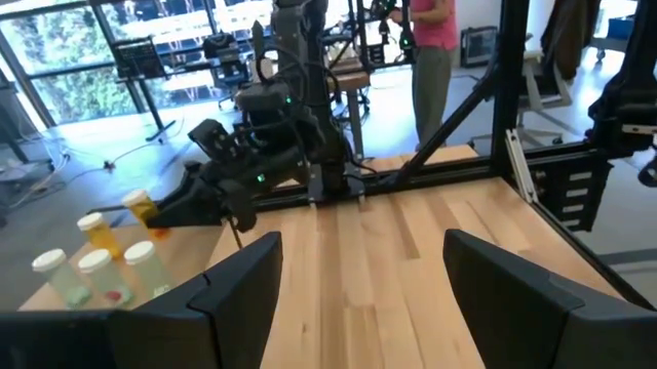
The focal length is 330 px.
Using camera axes x right, y down, z forward, what displacement in millimeters would take the gripper's fingertips to the bottle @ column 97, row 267?
(-234, 57, 204)

